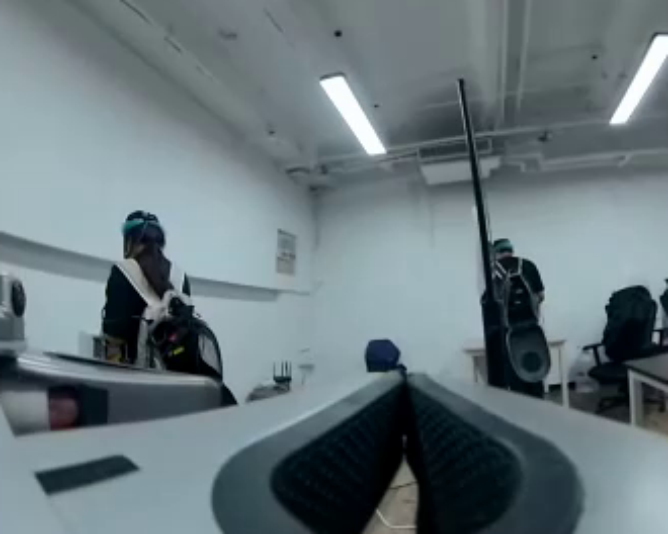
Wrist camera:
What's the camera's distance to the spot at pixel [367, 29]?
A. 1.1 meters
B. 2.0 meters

B. 2.0 meters

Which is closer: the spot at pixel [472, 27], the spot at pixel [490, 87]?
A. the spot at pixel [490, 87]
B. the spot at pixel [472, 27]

B. the spot at pixel [472, 27]

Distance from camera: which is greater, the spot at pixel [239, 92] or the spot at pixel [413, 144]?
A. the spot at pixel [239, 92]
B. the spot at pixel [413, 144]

B. the spot at pixel [413, 144]

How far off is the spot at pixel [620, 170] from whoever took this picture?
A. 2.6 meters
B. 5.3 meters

A. 2.6 meters

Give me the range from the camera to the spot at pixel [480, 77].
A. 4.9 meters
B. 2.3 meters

B. 2.3 meters

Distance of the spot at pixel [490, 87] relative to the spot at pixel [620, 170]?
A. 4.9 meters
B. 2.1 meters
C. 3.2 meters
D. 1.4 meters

B. 2.1 meters

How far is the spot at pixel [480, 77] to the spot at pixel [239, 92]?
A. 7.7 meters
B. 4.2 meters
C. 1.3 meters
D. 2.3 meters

D. 2.3 meters

